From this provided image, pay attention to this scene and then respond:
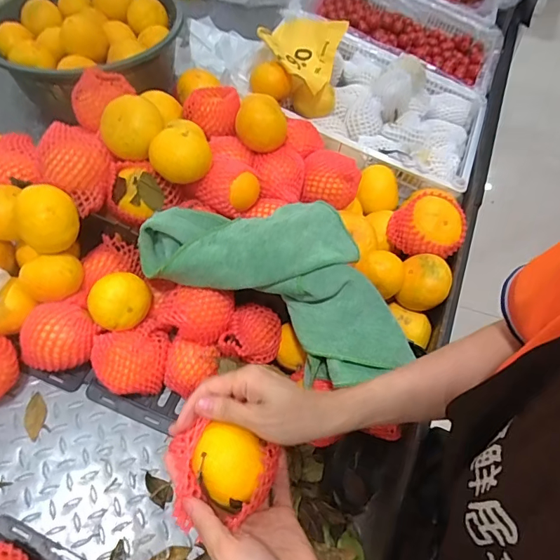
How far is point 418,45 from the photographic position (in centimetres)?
96.2

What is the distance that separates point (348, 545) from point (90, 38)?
0.766 metres

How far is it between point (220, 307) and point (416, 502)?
0.274 meters

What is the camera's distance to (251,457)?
1.140ft

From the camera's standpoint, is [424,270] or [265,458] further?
[424,270]

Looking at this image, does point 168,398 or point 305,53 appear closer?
point 168,398

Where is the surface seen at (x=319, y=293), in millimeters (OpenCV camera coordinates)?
(42, 15, 462)

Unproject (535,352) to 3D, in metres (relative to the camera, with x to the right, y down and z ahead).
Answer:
(0.148, 0.042, 0.252)

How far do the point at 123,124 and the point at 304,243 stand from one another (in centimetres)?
24.7

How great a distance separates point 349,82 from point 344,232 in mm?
499

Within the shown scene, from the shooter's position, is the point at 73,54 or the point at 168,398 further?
the point at 73,54

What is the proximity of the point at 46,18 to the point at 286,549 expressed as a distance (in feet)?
2.793

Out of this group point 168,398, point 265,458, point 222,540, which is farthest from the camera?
point 168,398

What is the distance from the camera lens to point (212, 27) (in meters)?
0.816

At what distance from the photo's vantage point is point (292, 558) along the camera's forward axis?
1.038 feet

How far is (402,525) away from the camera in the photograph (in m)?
0.413

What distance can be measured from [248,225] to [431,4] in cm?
90.3

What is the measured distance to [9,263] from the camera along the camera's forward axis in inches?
20.73

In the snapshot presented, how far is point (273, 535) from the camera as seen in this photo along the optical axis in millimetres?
335

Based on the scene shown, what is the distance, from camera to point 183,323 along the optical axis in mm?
475

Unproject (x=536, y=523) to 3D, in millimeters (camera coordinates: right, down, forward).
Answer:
(126, 119, 214)

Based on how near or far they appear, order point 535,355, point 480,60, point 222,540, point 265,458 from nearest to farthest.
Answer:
point 535,355 < point 222,540 < point 265,458 < point 480,60

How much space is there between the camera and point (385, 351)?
477mm
